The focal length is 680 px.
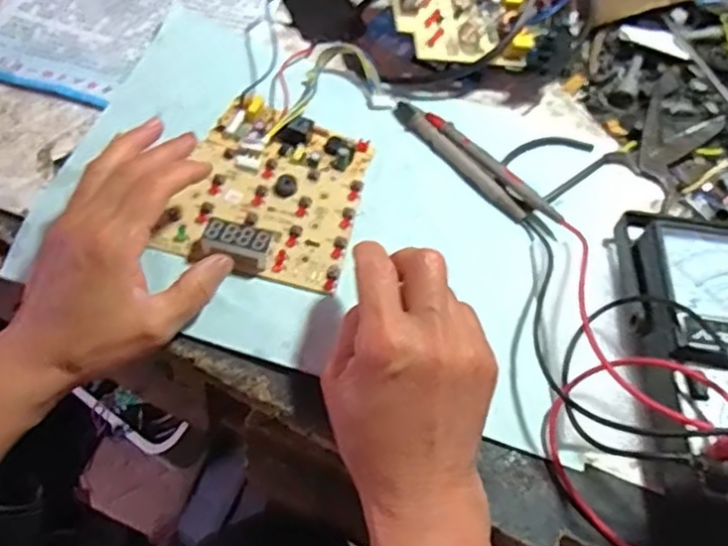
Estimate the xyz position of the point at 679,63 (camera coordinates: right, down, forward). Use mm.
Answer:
(258, -173, 578)

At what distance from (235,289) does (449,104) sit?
0.234 meters

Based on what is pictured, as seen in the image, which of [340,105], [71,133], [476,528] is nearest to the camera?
[476,528]

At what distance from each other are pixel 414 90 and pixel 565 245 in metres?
0.169

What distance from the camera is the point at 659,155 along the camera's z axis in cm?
51.5

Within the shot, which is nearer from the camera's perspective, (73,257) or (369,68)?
(73,257)

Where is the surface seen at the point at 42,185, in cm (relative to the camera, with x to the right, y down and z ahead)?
(-20.9, -5.7, 42.8)

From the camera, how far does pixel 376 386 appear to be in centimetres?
32.1

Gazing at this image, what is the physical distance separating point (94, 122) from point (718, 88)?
1.599 ft

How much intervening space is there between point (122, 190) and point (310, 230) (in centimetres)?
12.1

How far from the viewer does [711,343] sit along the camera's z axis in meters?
0.378

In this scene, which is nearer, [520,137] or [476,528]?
[476,528]

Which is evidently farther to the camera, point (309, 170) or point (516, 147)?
point (516, 147)

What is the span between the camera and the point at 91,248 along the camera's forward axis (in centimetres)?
34.9

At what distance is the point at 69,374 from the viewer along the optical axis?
352mm

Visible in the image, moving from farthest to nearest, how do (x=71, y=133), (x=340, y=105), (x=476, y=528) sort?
(x=340, y=105)
(x=71, y=133)
(x=476, y=528)

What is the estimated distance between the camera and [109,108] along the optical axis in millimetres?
470

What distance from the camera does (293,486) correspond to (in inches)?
19.38

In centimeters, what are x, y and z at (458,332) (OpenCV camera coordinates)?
(4.5, 2.8, 33.4)

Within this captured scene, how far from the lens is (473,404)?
0.335 metres

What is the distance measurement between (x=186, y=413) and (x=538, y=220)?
1.023ft

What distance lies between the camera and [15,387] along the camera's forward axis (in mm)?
344

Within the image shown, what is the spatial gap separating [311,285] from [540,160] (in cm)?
20.3
